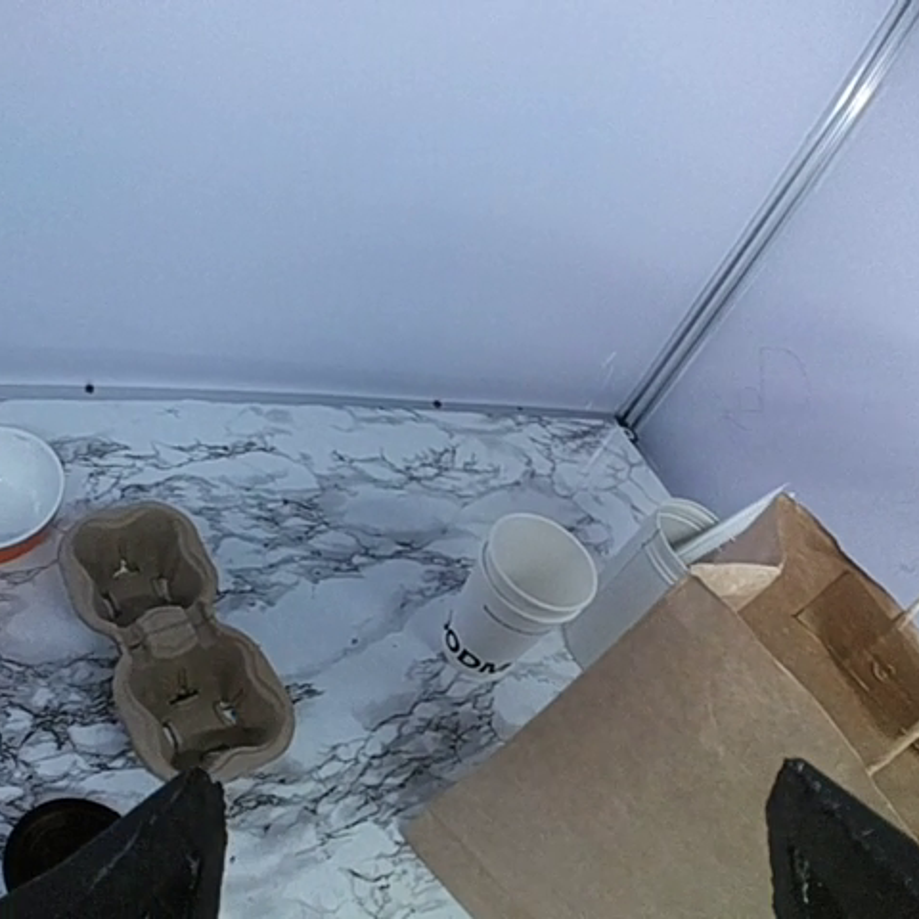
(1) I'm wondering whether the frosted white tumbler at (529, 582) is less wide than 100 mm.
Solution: Yep
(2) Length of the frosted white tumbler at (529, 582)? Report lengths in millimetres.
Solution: Estimated 136 mm.
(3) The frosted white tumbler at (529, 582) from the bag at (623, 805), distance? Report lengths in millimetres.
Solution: Just about 227 mm.
